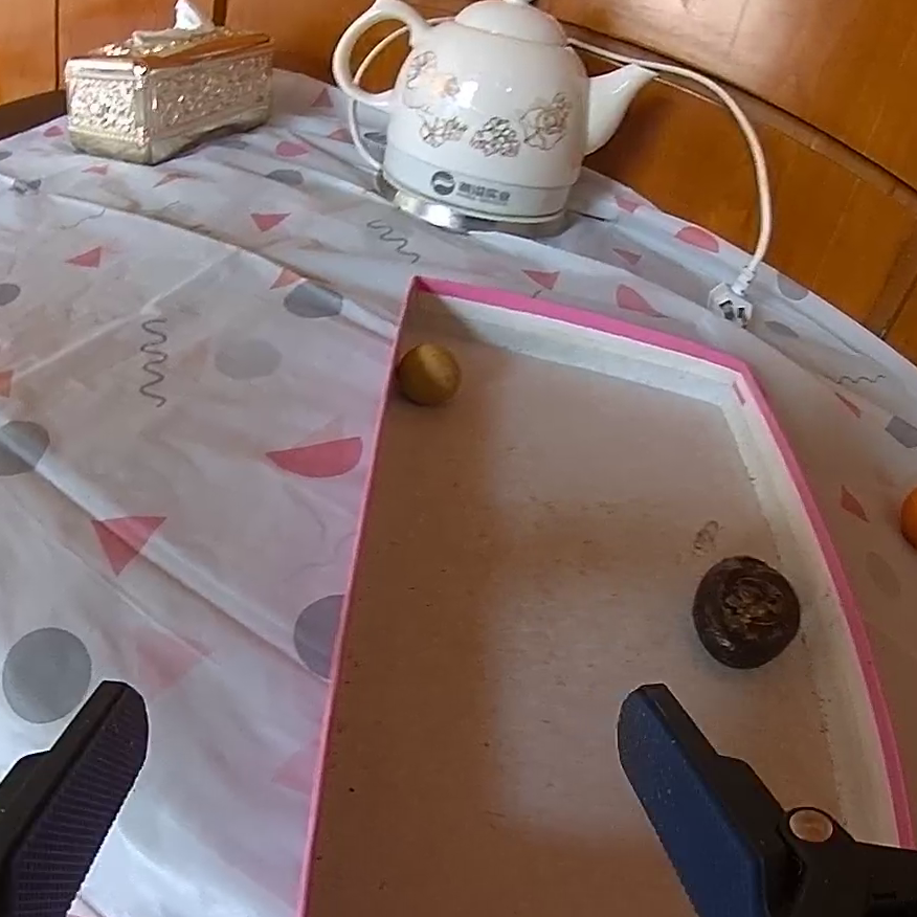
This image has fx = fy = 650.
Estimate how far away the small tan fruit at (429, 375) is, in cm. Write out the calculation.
Physical size ≈ 2.7 cm
Endpoints: (395, 375), (461, 375)
Size in pixels = 461 − 395 = 66 px
Depth = focal length × physical size ÷ size in pixels = 650 × 2.7 ÷ 66 = 26.6 cm
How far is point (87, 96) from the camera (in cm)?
42.4
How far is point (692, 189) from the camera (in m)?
0.448
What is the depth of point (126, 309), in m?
0.299
